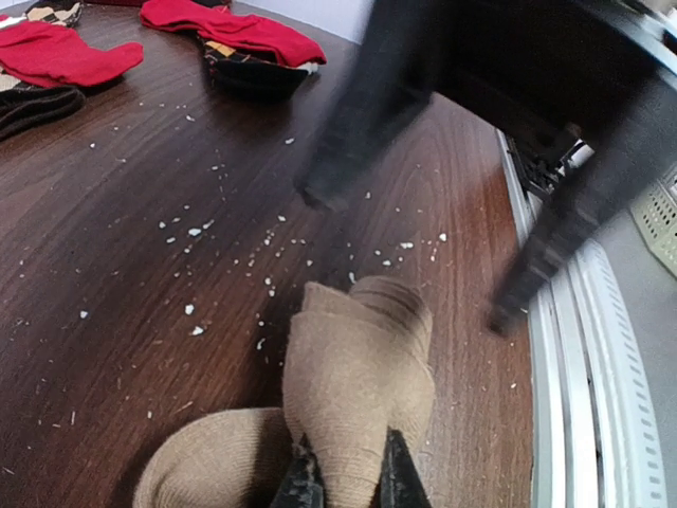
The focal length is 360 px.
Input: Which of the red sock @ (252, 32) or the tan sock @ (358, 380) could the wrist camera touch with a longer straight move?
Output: the red sock
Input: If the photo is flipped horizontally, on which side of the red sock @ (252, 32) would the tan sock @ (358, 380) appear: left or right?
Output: left
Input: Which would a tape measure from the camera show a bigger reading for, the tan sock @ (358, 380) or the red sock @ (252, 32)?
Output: the red sock
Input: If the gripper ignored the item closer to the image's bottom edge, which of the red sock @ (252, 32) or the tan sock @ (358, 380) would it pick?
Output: the red sock
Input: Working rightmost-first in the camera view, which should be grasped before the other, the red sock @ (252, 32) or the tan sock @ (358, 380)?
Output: the tan sock
